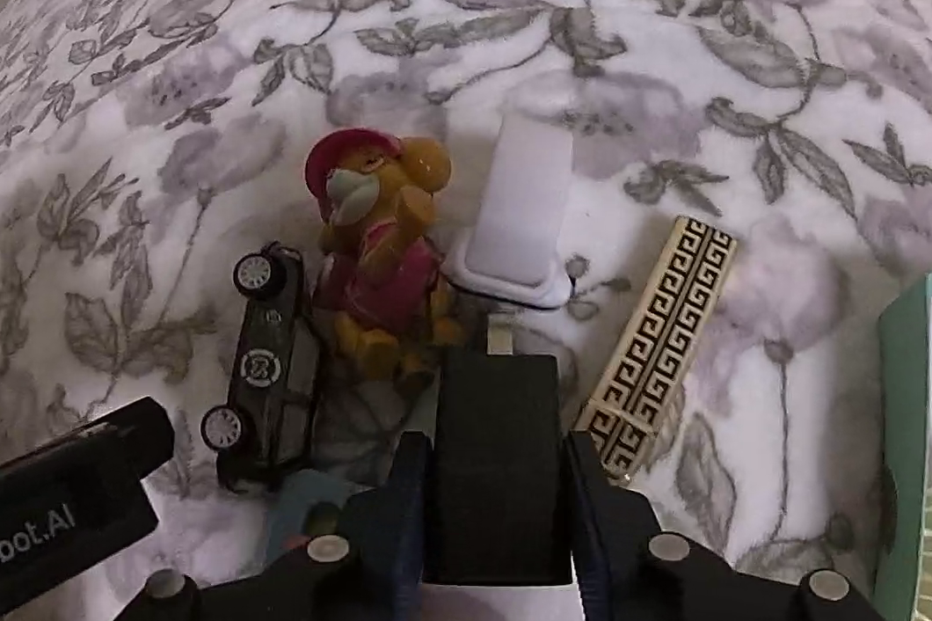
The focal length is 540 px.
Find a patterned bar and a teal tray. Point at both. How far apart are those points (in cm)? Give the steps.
Patterned bar: pixel (660, 346), depth ≈ 13.9 cm
Teal tray: pixel (899, 407), depth ≈ 12.0 cm
Difference across the image ≈ 7.4 cm
Depth difference = 13.9 − 12.0 = 1.9 cm
Distance = √(difference across the image² + depth difference²) = √(7.4² + 1.9²) = 7.6 cm
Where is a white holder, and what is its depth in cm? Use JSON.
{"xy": [522, 223], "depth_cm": 12.1}
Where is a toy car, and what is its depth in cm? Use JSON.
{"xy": [268, 374], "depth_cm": 13.2}
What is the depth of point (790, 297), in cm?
15.2
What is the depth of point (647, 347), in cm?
13.8
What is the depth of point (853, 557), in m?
0.119
